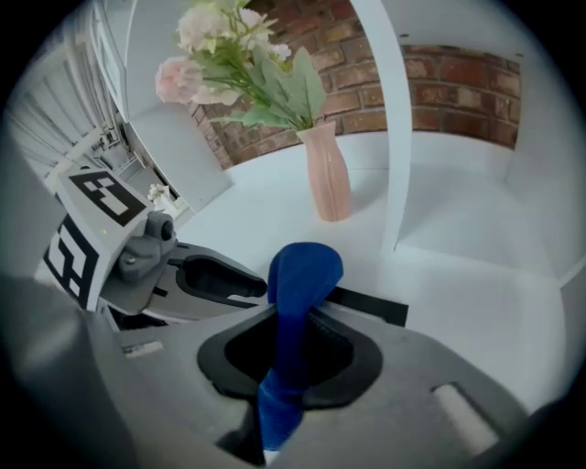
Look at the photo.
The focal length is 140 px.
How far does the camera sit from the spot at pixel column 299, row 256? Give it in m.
0.114
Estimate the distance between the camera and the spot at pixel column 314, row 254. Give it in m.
0.113
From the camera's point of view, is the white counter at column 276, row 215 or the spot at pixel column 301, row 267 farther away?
white counter at column 276, row 215
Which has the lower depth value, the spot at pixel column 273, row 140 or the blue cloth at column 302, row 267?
blue cloth at column 302, row 267
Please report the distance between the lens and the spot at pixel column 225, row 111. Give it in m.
0.422
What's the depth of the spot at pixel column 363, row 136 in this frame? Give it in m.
0.247
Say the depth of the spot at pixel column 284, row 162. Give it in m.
0.405
